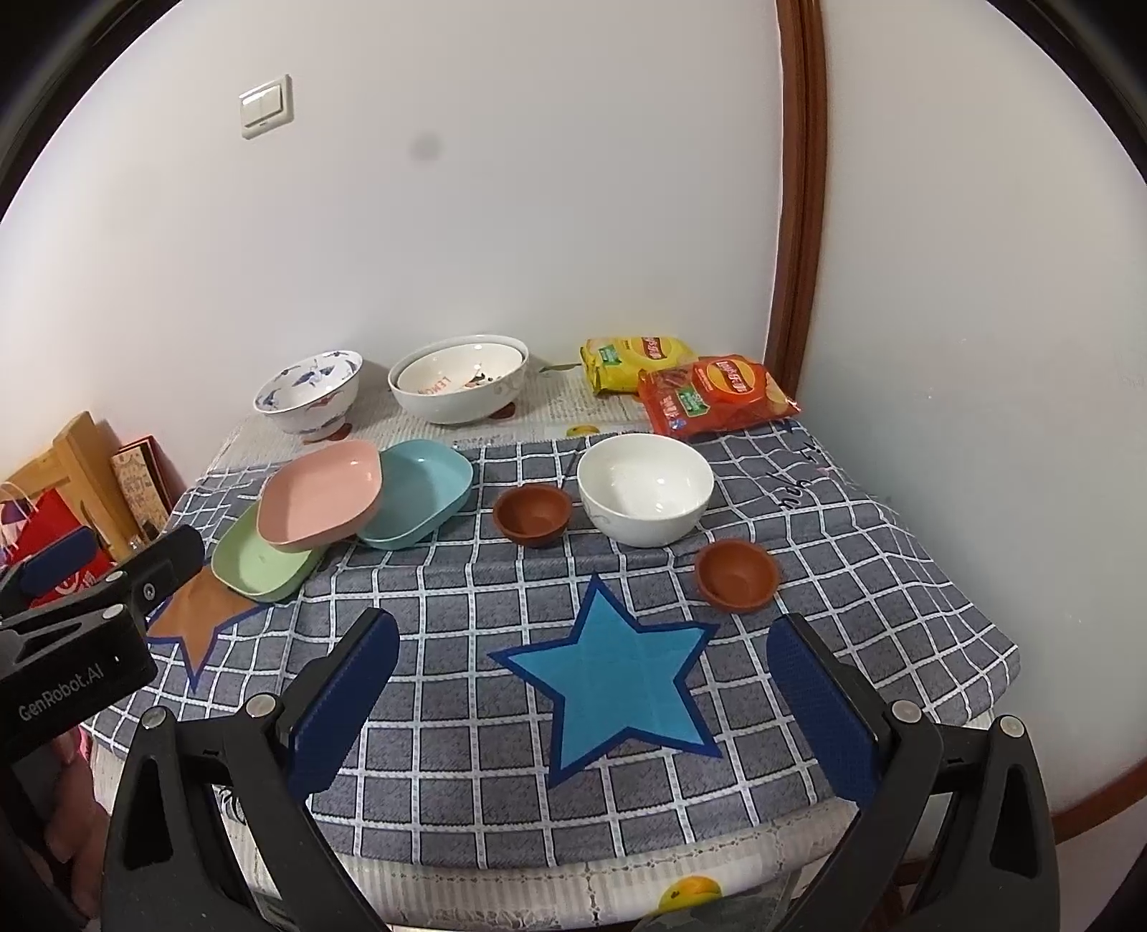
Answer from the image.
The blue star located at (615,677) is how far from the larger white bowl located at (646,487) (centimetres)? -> Approx. 19.2 centimetres
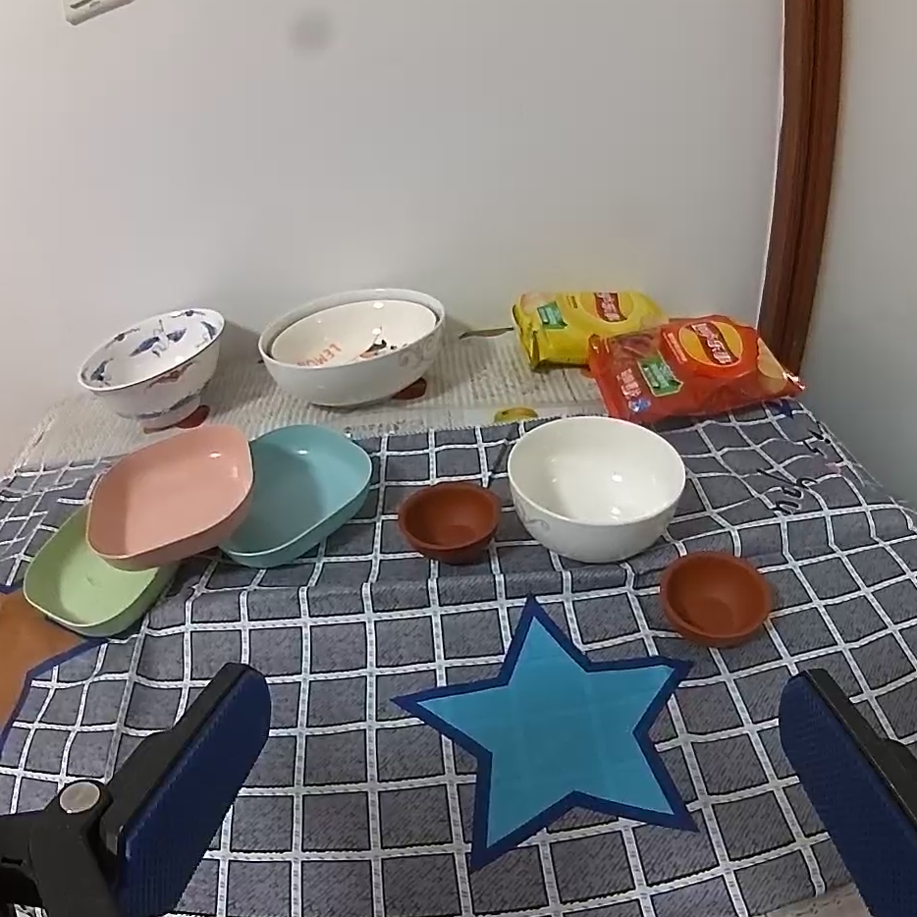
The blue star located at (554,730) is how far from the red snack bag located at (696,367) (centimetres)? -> Approx. 35.7 centimetres
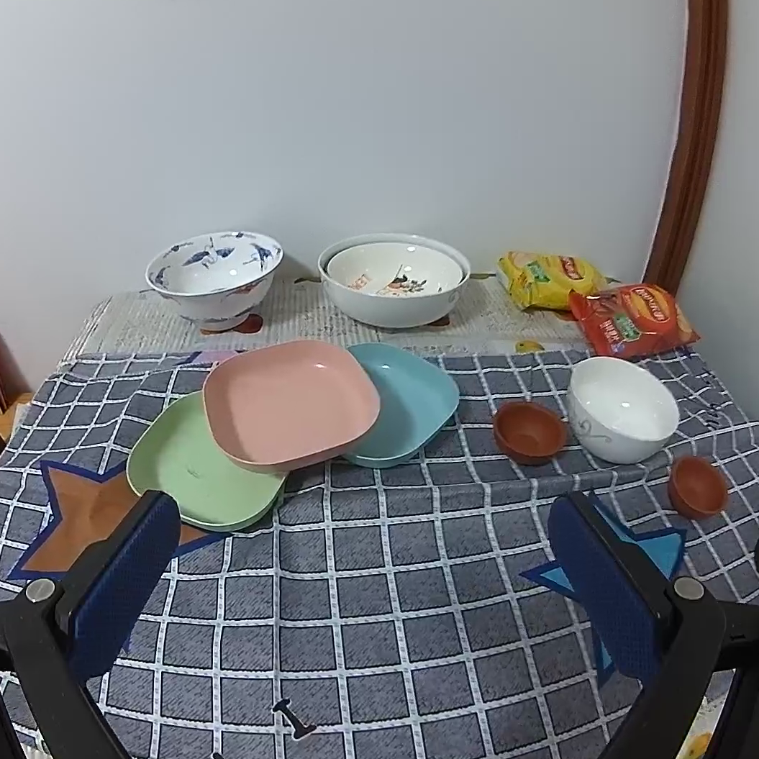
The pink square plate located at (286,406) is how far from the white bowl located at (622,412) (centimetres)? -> Approx. 34.3 centimetres
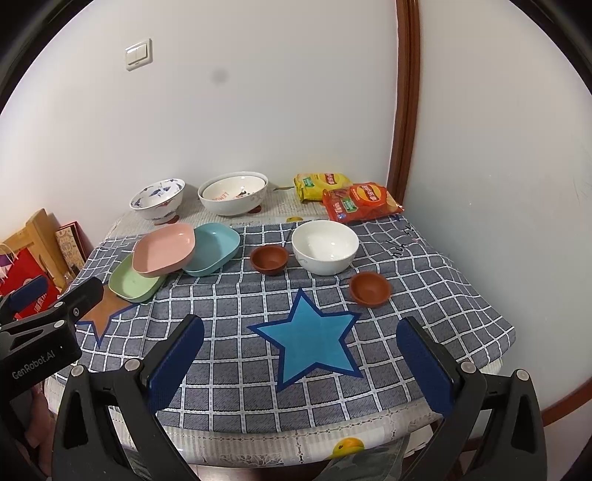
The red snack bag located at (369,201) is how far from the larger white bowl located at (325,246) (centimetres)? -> Approx. 18.5 centimetres
